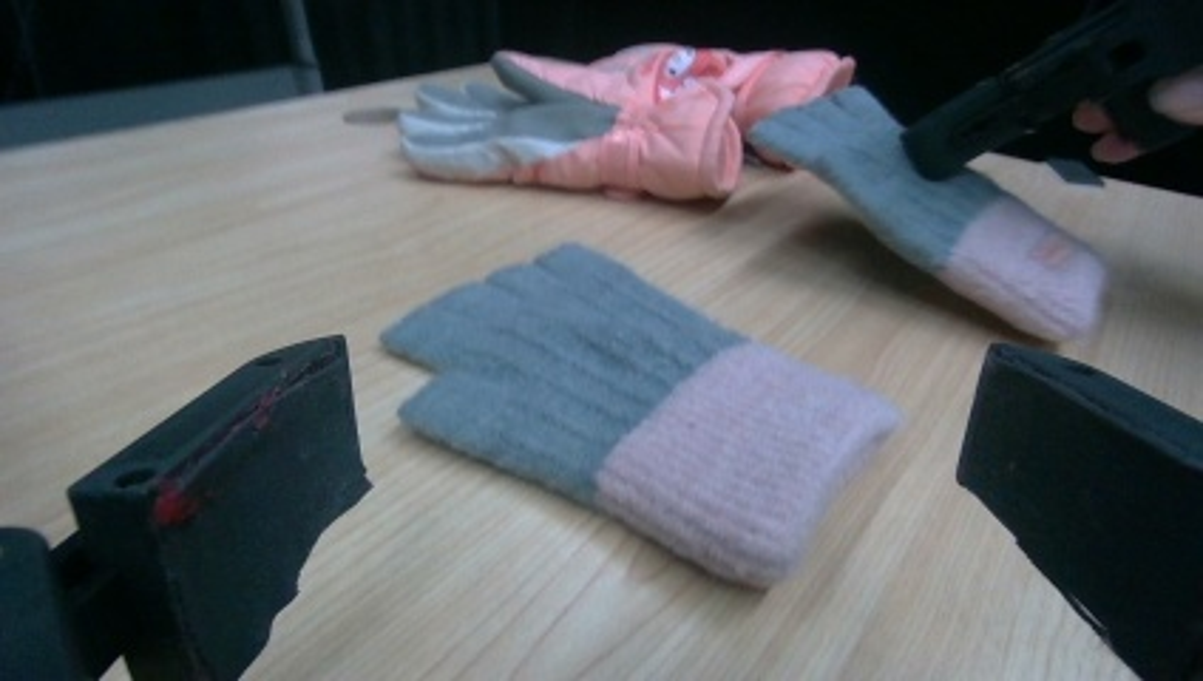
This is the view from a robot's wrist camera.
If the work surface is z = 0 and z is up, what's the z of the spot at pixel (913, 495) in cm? Approx. 0.0 centimeters
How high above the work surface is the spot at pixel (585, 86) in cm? Approx. 4.7 centimeters
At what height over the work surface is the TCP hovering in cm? Approx. 6.1 centimeters
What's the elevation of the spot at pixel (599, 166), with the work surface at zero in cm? Approx. 2.0 centimeters
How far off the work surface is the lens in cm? Approx. 13.0 centimeters
